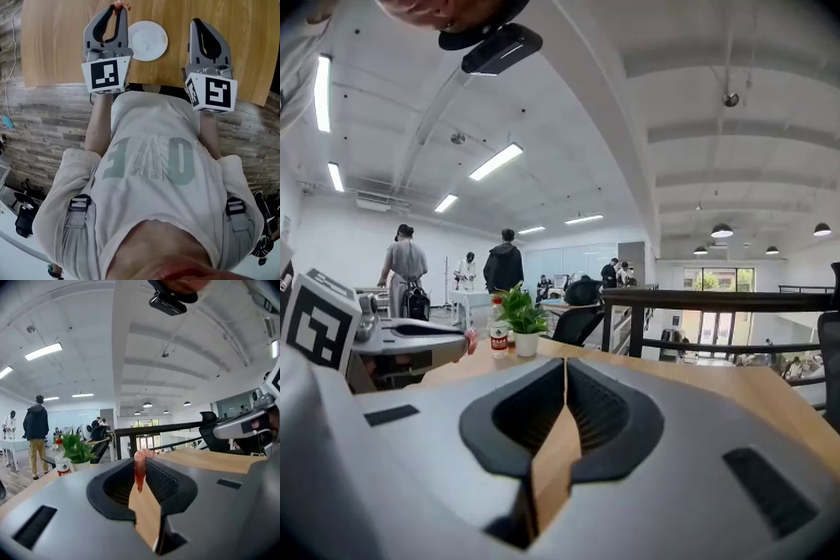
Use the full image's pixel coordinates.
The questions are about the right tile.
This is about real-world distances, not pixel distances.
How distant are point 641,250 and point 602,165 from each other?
2.954m

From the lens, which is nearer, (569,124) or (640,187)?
(640,187)

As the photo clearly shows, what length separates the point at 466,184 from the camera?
3899 mm

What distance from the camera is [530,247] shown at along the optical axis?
6.941 m

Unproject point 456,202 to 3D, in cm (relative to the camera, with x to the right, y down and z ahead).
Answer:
(-352.6, -260.6, 482.2)

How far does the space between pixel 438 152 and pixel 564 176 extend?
298.7cm

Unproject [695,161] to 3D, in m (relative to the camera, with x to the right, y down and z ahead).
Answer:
(2.942, -2.601, 2.506)

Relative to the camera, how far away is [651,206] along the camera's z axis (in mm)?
2188

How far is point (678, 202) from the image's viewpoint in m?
4.206

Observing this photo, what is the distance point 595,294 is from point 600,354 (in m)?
0.460

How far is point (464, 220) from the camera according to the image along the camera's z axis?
17.133 feet

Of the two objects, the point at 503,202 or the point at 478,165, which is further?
the point at 503,202

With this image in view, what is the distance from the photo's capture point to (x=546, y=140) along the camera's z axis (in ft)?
8.567

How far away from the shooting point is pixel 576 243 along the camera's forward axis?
6.076m

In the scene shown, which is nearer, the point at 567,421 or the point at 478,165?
the point at 567,421

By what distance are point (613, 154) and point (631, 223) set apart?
458.2 centimetres

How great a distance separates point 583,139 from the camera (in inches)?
100.56
